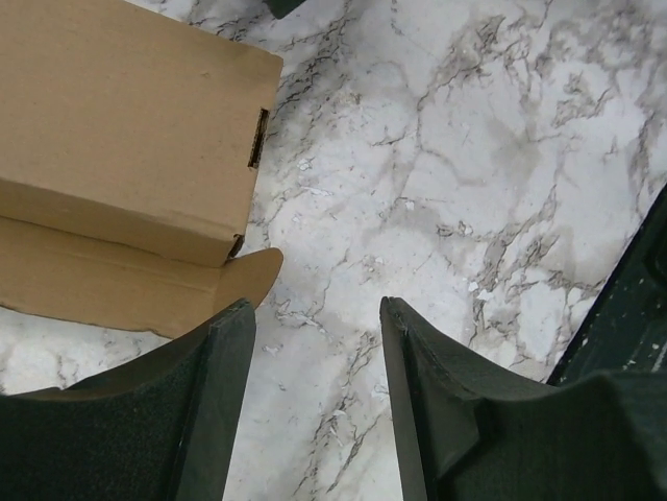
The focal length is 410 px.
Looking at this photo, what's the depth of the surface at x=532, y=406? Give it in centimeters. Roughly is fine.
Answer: 4 cm
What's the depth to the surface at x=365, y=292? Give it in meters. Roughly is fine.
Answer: 0.24 m
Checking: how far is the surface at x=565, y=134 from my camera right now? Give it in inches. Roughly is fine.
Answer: 13 in
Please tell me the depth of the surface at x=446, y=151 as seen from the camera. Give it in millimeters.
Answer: 285 mm
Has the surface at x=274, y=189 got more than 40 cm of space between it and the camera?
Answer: no
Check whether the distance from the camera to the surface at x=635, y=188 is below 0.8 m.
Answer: yes
